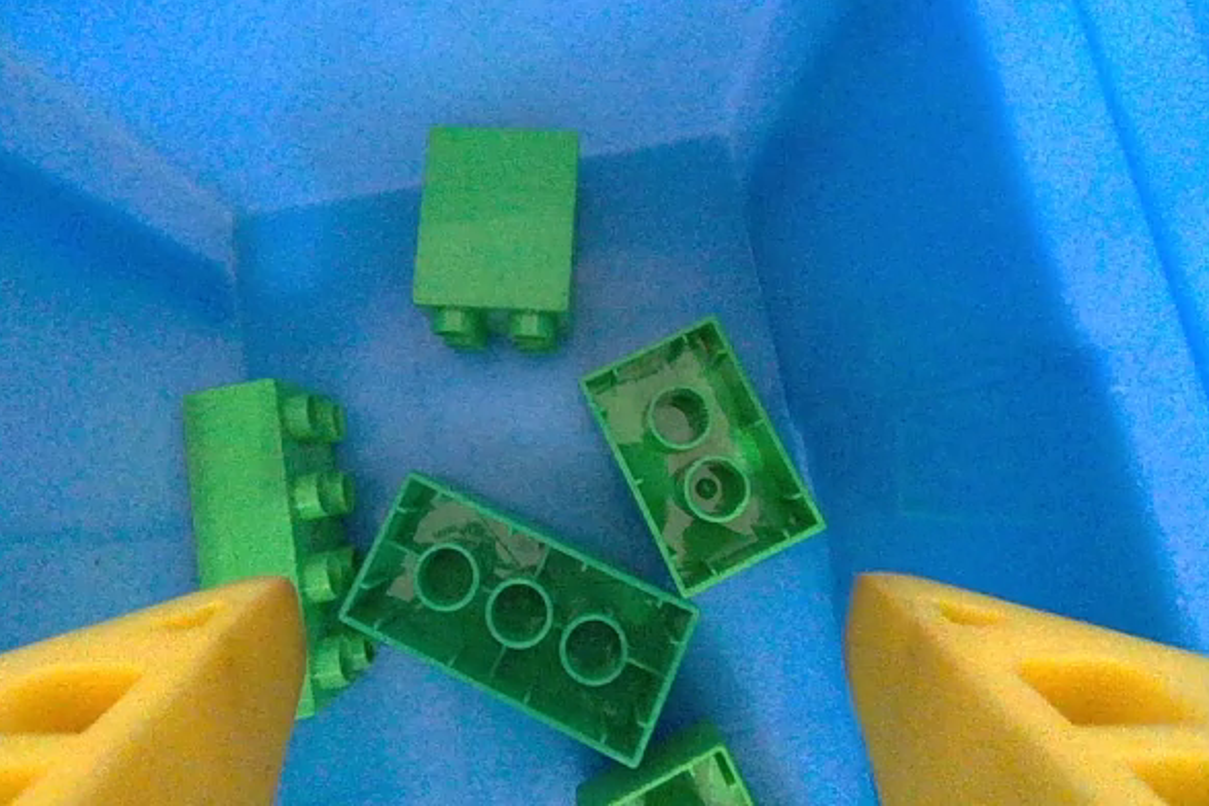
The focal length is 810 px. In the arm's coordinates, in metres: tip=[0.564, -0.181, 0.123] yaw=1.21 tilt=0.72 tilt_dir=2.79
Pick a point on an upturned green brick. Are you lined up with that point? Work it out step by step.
Upturned green brick: pixel (517, 611)
Going straight down, the gripper lands at: (572, 584)
Gap right in the picture ≈ -0.011 m
Gap up in the picture ≈ -0.005 m
Picture right, in the arm's axes = (cos(yaw), sin(yaw)) = (cos(1.21), sin(1.21)) = (0.353, 0.936)
Picture up, in the arm's axes = (-sin(yaw), cos(yaw)) = (-0.936, 0.353)
Move = gap right × picture right + gap up × picture up = -0.011 × (0.353, 0.936) + (-0.005) × (-0.936, 0.353) = (0.001, -0.012) m
Target = tip + move = (0.564, -0.181) + (0.001, -0.012) = (0.565, -0.193) m
Length of the move = √(0.001² + (-0.012)²) = 0.012 m
Lined up (within 0.02 m)? 0.012 < 0.02, so yes
